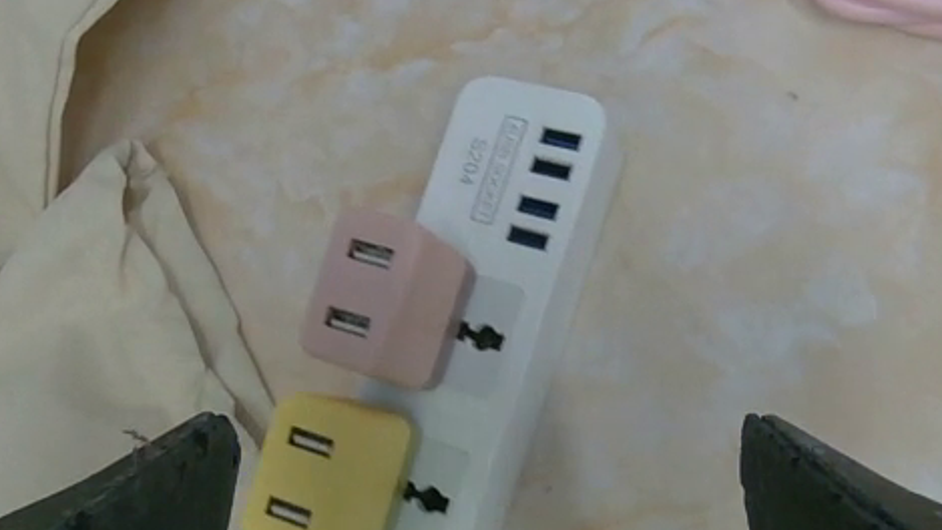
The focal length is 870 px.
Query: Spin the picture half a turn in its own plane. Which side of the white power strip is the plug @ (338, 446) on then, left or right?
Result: Right.
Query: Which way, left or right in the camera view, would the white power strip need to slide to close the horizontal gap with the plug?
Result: Left.
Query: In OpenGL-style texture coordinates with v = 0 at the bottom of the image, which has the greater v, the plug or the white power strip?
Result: The white power strip.
